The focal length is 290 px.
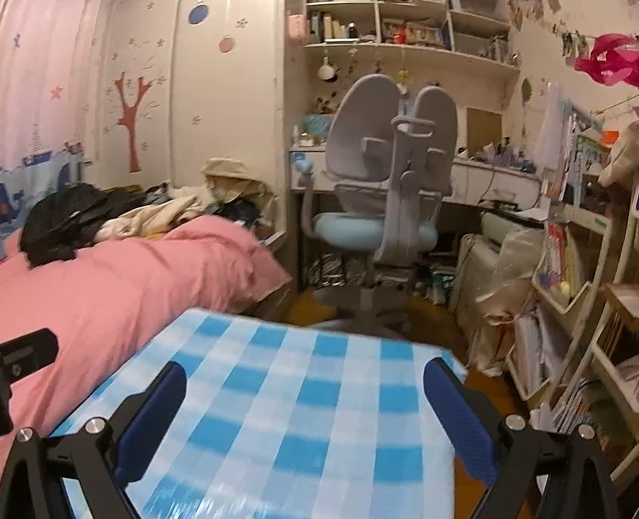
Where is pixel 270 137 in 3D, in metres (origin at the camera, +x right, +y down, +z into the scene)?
(-0.220, -0.565, 1.253)

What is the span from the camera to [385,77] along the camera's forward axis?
62.3 centimetres

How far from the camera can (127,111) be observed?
131.6cm

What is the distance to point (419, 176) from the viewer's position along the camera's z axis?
26.04 inches

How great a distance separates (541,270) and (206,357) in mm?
986

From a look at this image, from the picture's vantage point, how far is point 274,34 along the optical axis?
1072mm

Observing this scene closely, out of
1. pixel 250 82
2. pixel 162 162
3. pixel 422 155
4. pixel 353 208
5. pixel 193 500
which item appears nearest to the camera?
pixel 193 500

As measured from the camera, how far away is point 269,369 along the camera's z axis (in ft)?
1.388

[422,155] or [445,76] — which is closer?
[422,155]

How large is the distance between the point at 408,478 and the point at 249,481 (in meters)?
0.174

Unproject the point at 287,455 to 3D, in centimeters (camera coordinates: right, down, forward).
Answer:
(-3.4, 22.3, 27.7)

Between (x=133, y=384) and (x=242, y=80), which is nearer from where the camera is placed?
(x=133, y=384)

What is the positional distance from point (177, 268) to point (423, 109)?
753mm

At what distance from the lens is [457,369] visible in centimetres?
43.5

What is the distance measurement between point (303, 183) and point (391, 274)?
96.4 centimetres

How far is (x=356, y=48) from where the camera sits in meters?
1.279

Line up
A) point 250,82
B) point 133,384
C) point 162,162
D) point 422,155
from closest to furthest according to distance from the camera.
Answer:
point 133,384 → point 422,155 → point 250,82 → point 162,162

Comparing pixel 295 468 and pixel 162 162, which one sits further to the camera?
pixel 162 162

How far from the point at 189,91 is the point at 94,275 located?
113.2 centimetres

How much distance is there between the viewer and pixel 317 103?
166.8 cm

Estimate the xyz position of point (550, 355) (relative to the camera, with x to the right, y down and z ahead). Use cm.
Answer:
(72.9, 27.8, 66.4)

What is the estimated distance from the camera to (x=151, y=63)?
119.6 centimetres

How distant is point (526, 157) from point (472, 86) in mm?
588
